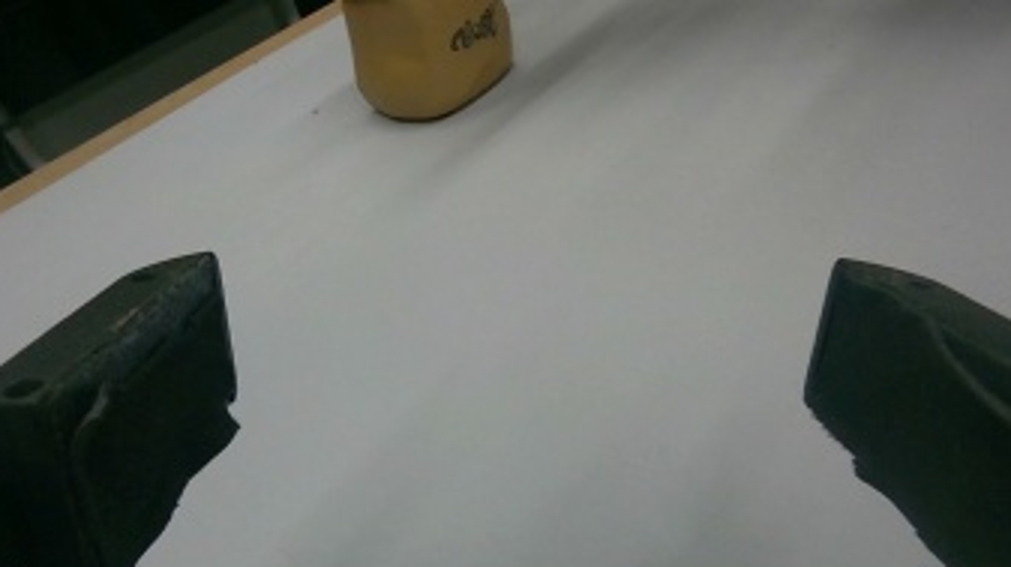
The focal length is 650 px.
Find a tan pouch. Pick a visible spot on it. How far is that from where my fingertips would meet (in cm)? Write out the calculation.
Where the fingertips would meet: pixel (532, 323), depth ≈ 11.2 cm
Tan pouch: pixel (427, 31), depth ≈ 29.5 cm
Ahead = object depth - fingertip depth = 29.5 - 11.2 = 18.3 cm
Right of the fingertips ≈ -3.1 cm
Down from the fingertips ≈ -12.9 cm
Total distance = √(ahead² + right² + down²) = √(18.3² + (-3.1)² + (-12.9)²) = 22.6 cm
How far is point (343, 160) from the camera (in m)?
0.32
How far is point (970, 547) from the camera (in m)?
0.07
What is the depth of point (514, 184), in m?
0.27
